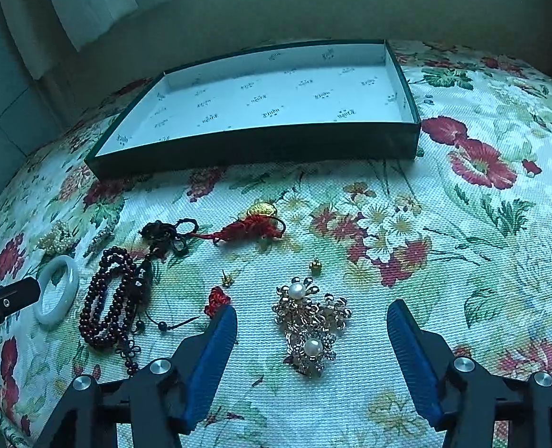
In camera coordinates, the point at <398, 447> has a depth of 10.0 cm.
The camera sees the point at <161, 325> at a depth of 16.6 cm.
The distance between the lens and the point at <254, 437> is 12.0 cm.
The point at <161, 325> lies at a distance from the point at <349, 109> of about 24.9 cm.
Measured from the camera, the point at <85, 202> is 28.3 cm away.
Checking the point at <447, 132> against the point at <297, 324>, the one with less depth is the point at <297, 324>.
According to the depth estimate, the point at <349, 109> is 26.7 cm from the camera.
